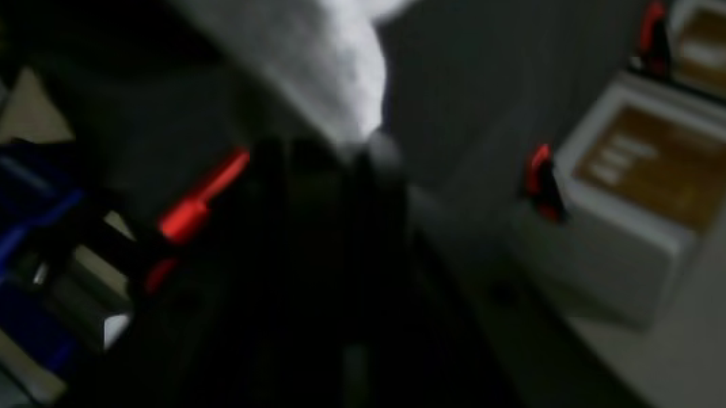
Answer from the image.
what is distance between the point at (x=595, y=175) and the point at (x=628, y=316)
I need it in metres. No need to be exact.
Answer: Around 0.44 m.
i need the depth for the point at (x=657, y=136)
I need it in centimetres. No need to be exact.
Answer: Around 221 cm.
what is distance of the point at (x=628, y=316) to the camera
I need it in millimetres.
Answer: Around 2227 mm.
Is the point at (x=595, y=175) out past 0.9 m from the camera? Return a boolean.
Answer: True
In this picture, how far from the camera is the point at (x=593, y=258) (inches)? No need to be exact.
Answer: Around 86 in.
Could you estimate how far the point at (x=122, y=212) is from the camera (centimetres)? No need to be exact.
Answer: Around 31 cm.
